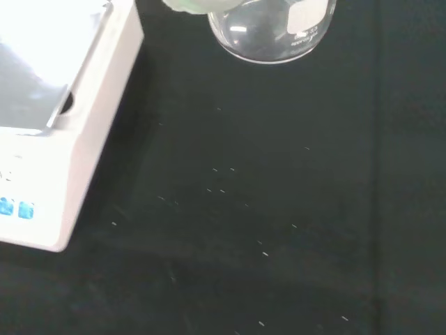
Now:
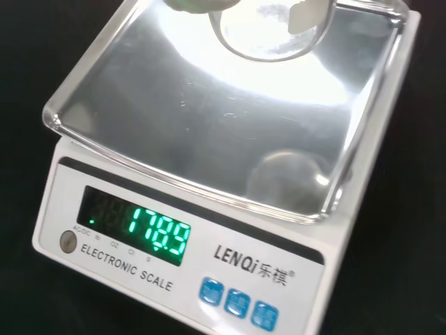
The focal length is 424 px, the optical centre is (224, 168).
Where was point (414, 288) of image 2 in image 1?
[144, 182]
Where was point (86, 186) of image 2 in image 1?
out of view
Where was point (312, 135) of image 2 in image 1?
[47, 82]
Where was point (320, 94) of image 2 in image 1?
[54, 54]
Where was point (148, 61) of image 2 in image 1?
out of view
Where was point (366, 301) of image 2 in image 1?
[112, 196]
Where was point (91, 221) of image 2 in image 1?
out of view
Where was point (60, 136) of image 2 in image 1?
out of view
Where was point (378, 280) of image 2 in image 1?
[120, 181]
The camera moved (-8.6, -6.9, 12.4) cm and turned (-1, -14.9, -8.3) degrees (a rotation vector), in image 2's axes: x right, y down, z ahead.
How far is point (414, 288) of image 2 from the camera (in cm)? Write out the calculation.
In image 1: (144, 182)
Lens distortion: small
Corrected for the turn = (144, 182) rotated by (1, 14.9, 8.3) degrees = (254, 171)
Disparity in x = 254 - 414 = -160 px
Pixels from centre = 254 - 224 = 30 px
Depth = (focal length * move right - pixels from centre * move ahead) / disparity = (424 * (-8.6) - 30 * 12.4) / (-160) = (-3646.4 - 372) / (-160) = -4018.4 / (-160) = 25.1 cm
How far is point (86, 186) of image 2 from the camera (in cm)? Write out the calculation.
In image 1: out of view, so can't triangulate
Depth by eye ≈ 26.9 cm
